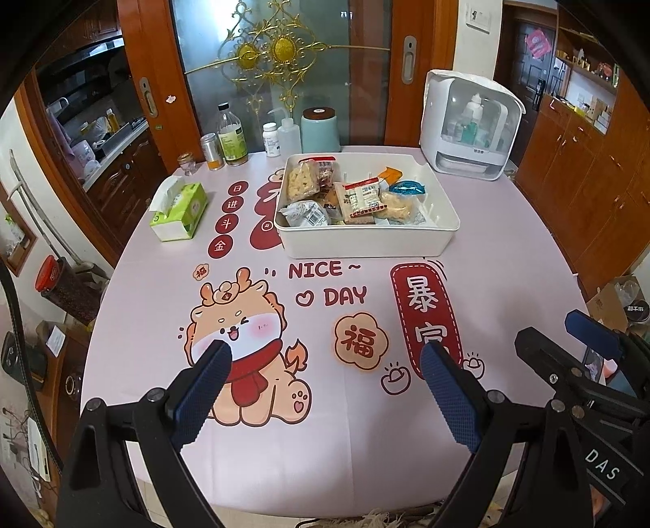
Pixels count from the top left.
**Question:** How far does the green tissue box seen at (180, 211) lie from the point of view of this shot (meters)?
**Answer:** 0.461 meters.

**Question:** Looking at this photo, what's the depth of the white cabinet seen at (471, 126) (meters)?
**Answer:** 0.490 meters.

**Question:** Which object lies further away from the lens, the spot at (528, 190) or the spot at (182, 364)?
**Answer:** The spot at (528, 190).

**Question:** Estimate depth: the spot at (273, 252). (Unit: meters)
**Answer:** 0.466 meters.

**Question:** Tell me the distance from the viewpoint to the white bin seen at (365, 240). (Unit: meters)
**Answer:** 0.403 meters.

